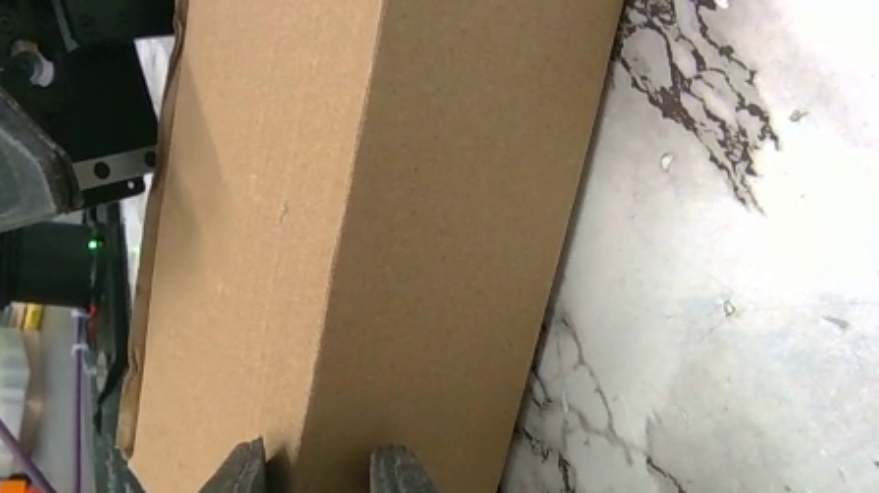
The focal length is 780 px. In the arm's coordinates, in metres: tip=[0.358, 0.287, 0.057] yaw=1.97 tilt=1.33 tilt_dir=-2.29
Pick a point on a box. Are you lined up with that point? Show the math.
Box: at (392, 54)
Where the gripper would land if it went straight down: (502, 460)
Gap right in the image ≈ 0.039 m (measured parallel to the ground, though from here the point appears left of the landing spot)
Gap up in the image ≈ 0.062 m
Image right, in the arm's axes = (cos(yaw), sin(yaw)) = (cos(1.97), sin(1.97)) = (-0.389, 0.921)
Image up, in the arm's axes = (-sin(yaw), cos(yaw)) = (-0.921, -0.389)
Move = gap right · image right + gap up · image up = 0.039 · (-0.389, 0.921) + 0.062 · (-0.921, -0.389) = (-0.072, 0.012) m
Target = tip + move = (0.358, 0.287) + (-0.072, 0.012) = (0.286, 0.299) m
Length of the move = √((-0.072)² + 0.012²) = 0.073 m
Lined up (within 0.02 m)? 0.073 ≥ 0.02, so no
